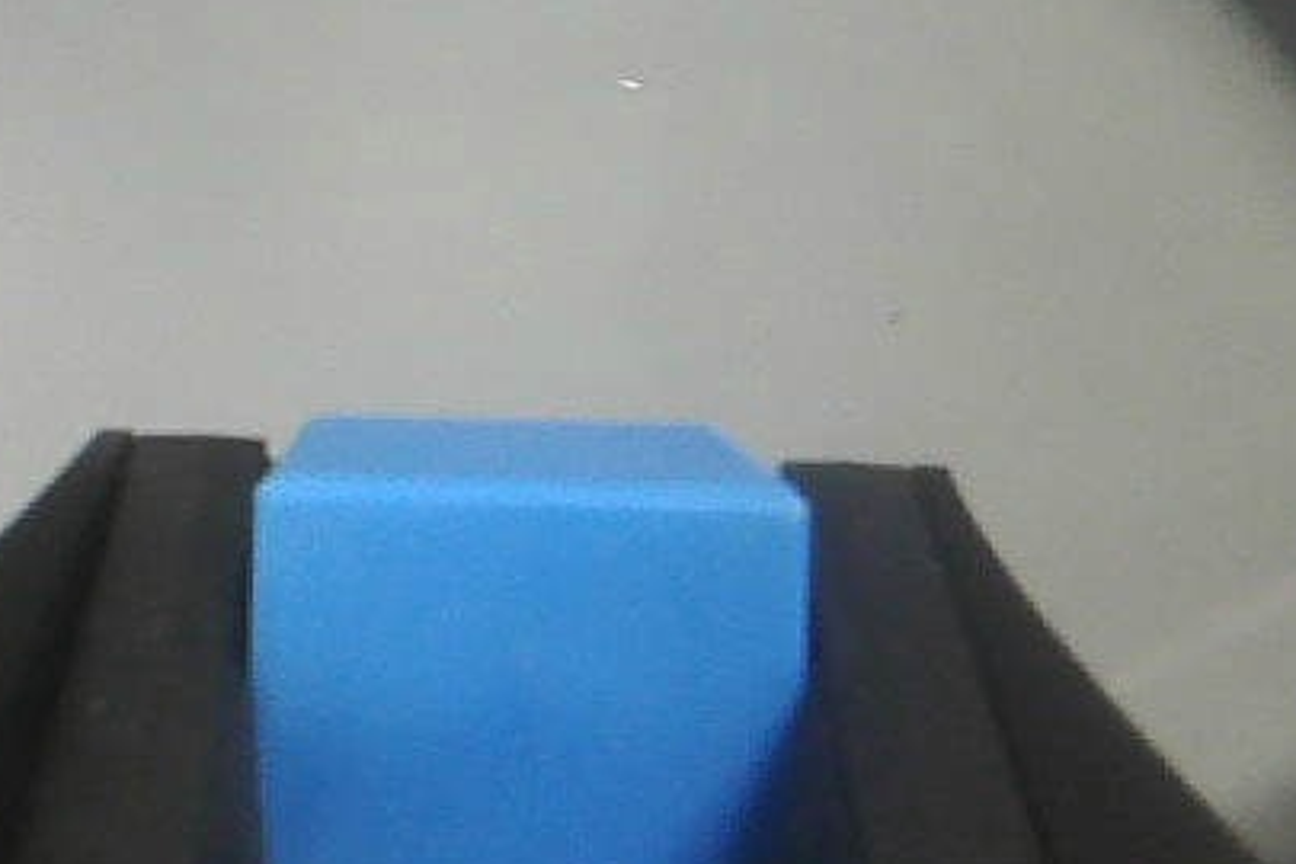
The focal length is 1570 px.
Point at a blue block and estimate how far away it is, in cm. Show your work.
Position in the image: (529, 712)
Endpoints: (257, 735), (788, 746)
Apparent size = sqrt((788 - 257)^2 + (746 - 735)^2) = 531 px
True size ≈ 3.9 cm
Distance from the camera = focal length * true size / apparent size = 1570 * 3.9 / 531 = 11.5 cm
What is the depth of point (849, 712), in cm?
10.9
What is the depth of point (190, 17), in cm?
134.7
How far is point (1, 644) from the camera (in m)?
0.109
